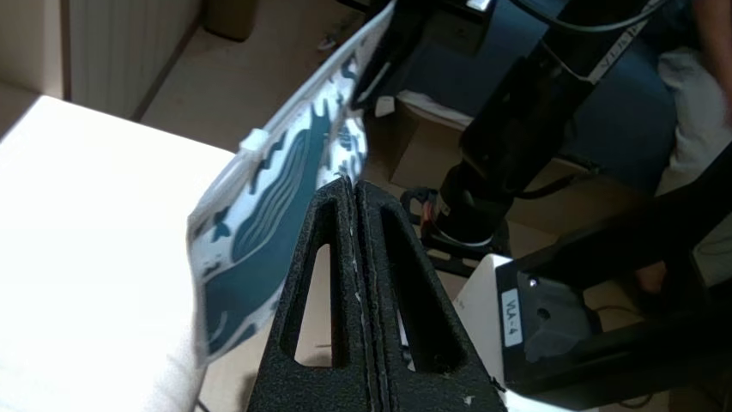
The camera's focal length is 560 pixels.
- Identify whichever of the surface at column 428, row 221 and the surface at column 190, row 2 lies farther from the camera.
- the surface at column 190, row 2
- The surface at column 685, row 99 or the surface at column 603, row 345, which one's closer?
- the surface at column 603, row 345
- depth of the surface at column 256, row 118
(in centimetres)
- 185 cm
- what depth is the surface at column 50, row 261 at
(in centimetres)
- 37 cm
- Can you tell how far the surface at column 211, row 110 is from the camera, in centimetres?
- 179 cm
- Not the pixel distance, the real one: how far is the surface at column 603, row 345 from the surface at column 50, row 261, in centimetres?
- 35 cm
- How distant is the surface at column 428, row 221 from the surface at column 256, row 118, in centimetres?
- 126 cm
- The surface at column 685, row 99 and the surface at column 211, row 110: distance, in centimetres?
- 135 cm
